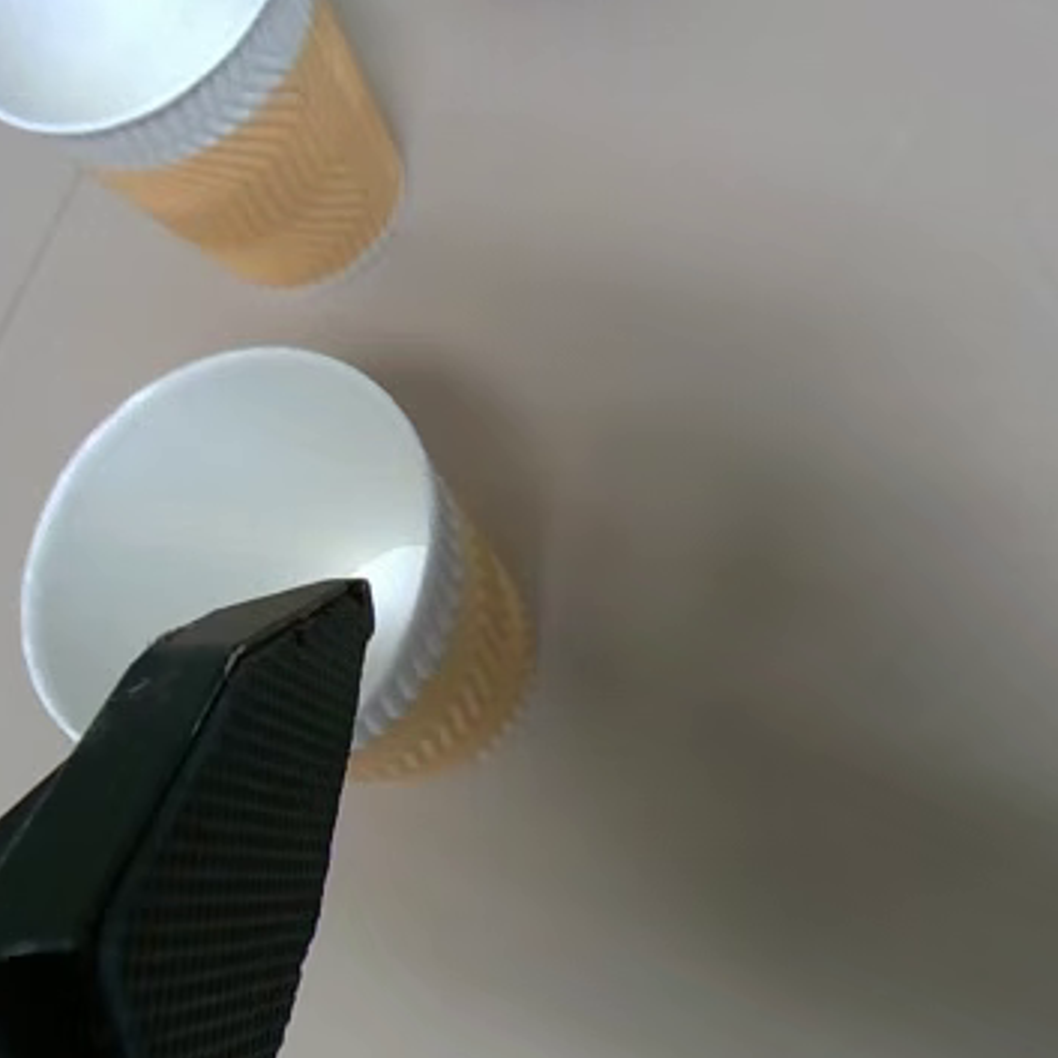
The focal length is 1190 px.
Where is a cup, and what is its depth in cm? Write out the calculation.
Pixel: (142, 22)
Edges: (47, 137), (331, 7)
Span in the image = sqrt((331 - 47)^2 + (137 - 7)^2) = 312 px
Actual span ≈ 6.5 cm
Distance from the camera = focal length * actual span / span in the image = 1190 * 6.5 / 312 = 24.8 cm
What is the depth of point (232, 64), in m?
0.23
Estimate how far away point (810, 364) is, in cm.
27.3
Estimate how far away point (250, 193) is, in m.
0.26
